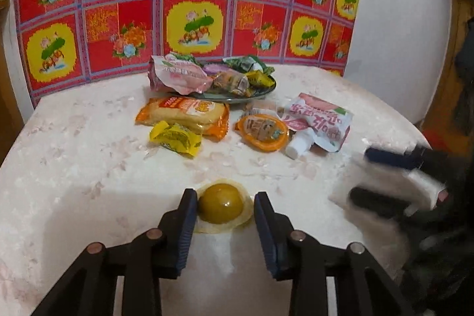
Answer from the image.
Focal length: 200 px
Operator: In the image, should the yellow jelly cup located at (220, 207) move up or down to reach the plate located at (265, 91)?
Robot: up
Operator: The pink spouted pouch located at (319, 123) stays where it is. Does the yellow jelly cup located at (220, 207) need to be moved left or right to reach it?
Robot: right
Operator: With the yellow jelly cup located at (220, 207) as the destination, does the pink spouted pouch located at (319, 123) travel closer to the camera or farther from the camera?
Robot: closer
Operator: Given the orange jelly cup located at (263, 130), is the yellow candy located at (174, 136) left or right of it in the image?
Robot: left
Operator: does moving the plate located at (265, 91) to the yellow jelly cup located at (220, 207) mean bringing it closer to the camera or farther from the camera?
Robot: closer
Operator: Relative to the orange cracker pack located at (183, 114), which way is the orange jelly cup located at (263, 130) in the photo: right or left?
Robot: right
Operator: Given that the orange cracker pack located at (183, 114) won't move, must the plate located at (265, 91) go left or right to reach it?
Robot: left
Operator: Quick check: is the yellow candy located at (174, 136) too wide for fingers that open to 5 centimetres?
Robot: No
